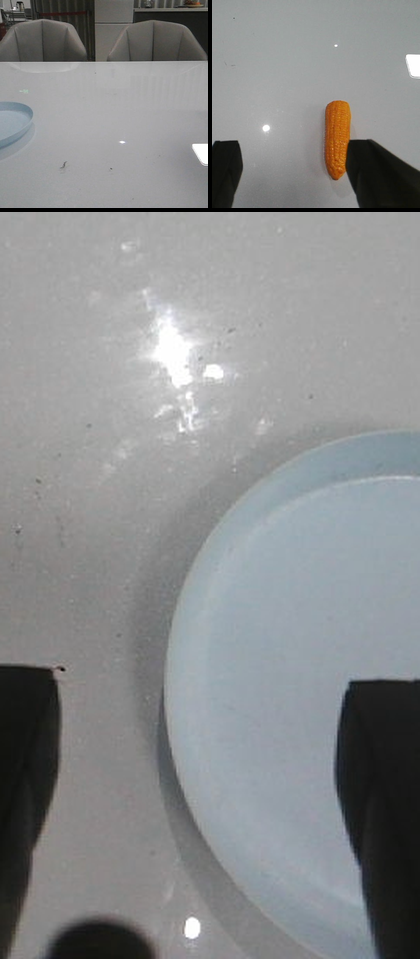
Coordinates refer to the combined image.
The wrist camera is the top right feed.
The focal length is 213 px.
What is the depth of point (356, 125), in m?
0.391
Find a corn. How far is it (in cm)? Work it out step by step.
Position in the image: (337, 138)
Edges: (336, 180), (338, 100)
Span in pixels = √((338 − 336)² + (180 − 100)²) = 80 px
Real span ≈ 13.1 cm
Depth = focal length × real span ÷ span in pixels = 213 × 13.1 ÷ 80 = 34.9 cm
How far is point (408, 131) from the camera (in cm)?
37.5
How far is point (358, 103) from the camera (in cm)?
42.1
